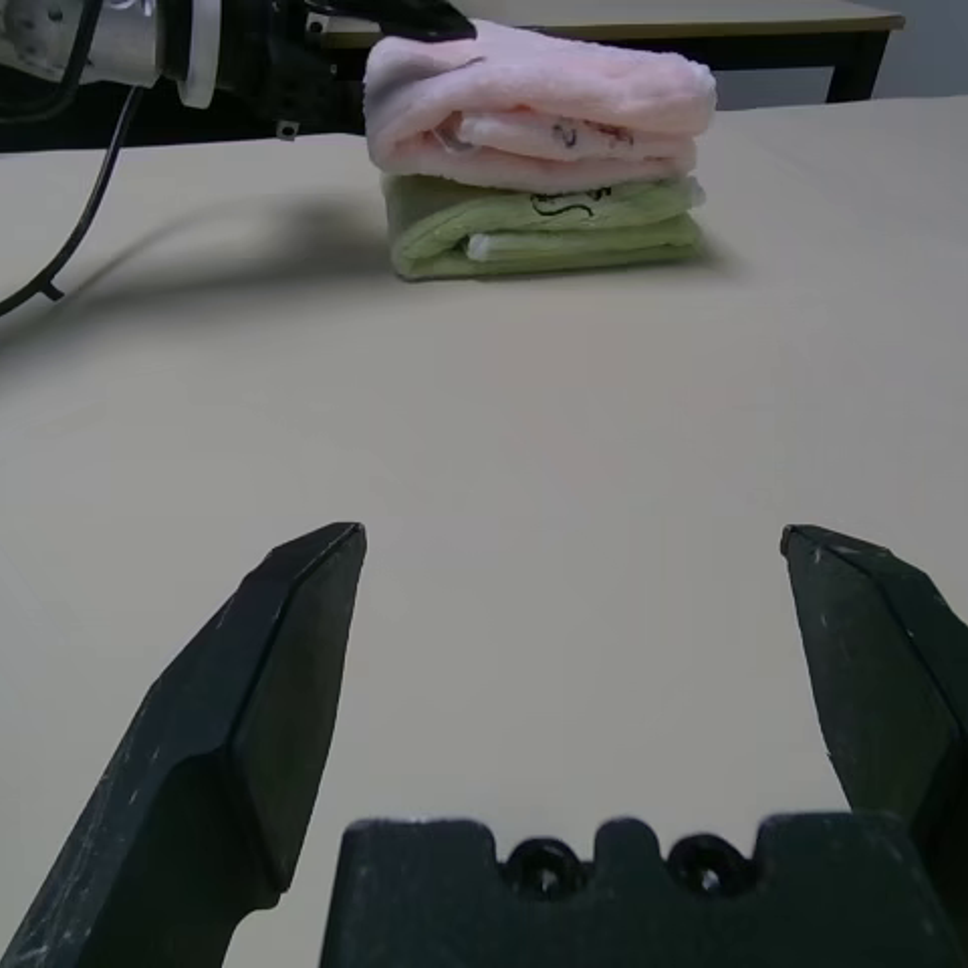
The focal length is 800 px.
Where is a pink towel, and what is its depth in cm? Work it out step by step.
Position in the image: (505, 109)
Edges: (366, 86), (693, 134)
Size in the image = sqrt((693 - 366)^2 + (134 - 86)^2) = 331 px
Actual size ≈ 17.3 cm
Distance = focal length * actual size / size in the image = 800 * 17.3 / 331 = 41.8 cm
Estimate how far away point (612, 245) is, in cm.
45.2
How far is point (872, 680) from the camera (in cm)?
9.7
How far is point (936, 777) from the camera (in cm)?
8.1
